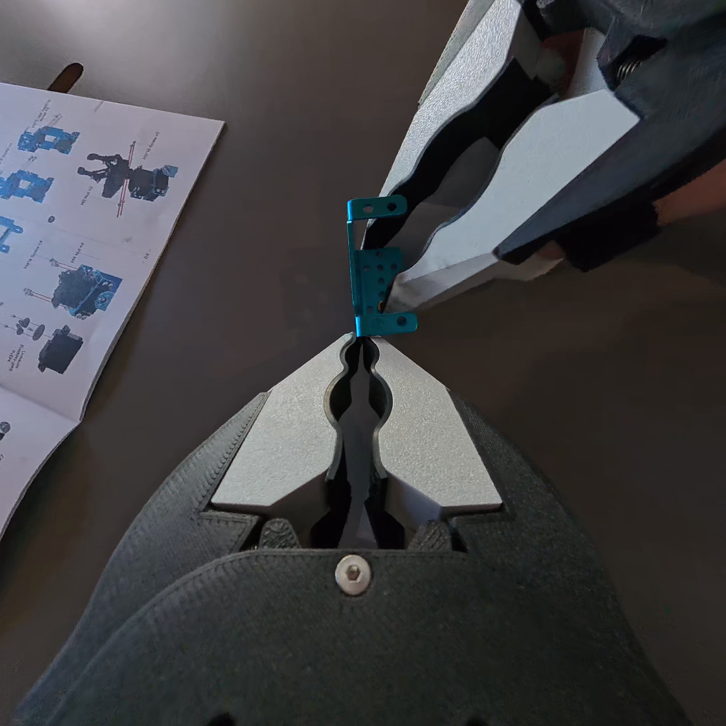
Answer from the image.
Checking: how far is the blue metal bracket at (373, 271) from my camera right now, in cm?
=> 15.3 cm.
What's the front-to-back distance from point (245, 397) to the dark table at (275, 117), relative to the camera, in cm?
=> 3.5 cm.
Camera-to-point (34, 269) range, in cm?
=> 20.1 cm.
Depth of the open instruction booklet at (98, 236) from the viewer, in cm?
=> 20.0 cm.
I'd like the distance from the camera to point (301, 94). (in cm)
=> 20.0 cm.
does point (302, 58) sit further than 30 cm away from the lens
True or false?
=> False.
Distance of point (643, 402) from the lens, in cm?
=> 13.6 cm.
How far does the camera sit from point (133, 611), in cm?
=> 5.0 cm.
